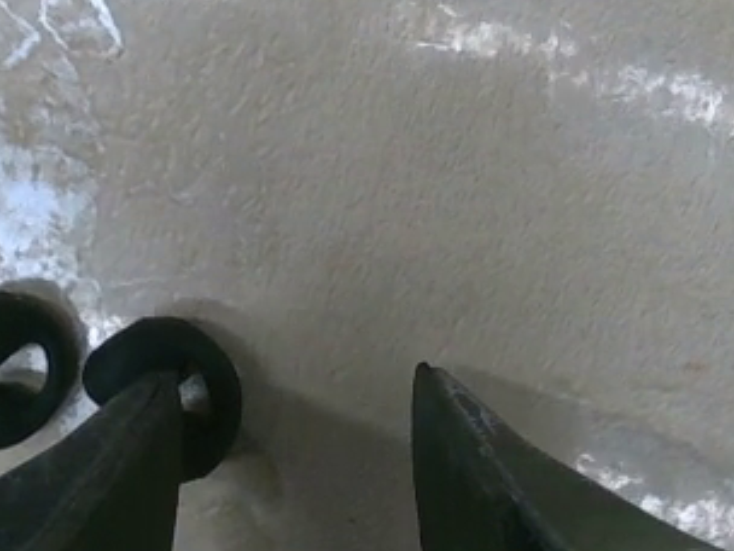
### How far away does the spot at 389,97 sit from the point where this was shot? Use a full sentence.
Measured from the camera, the spot at 389,97 is 15.0 cm away.

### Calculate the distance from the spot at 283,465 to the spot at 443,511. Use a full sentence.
distance from the spot at 283,465 to the spot at 443,511 is roughly 5.2 cm

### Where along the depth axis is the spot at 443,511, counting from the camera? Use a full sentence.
From the lens, the spot at 443,511 is about 11.4 cm away.

